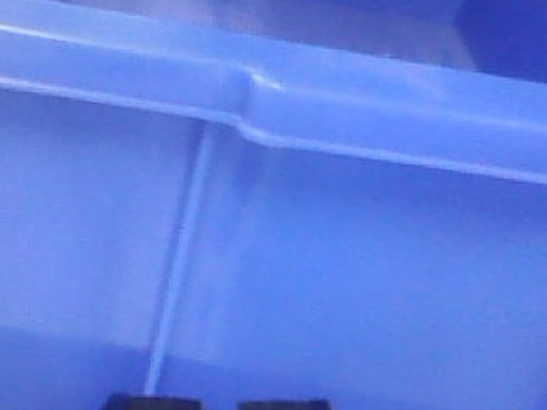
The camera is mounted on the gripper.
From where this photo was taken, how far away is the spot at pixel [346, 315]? That's 0.258 metres.
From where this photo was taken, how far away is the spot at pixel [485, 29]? That's 0.627 metres.
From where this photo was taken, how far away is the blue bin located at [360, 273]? That's 0.247 metres.
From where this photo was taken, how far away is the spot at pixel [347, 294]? That's 0.252 metres.
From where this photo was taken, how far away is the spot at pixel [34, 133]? That's 0.210 metres.
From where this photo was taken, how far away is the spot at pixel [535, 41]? That's 0.554 metres.
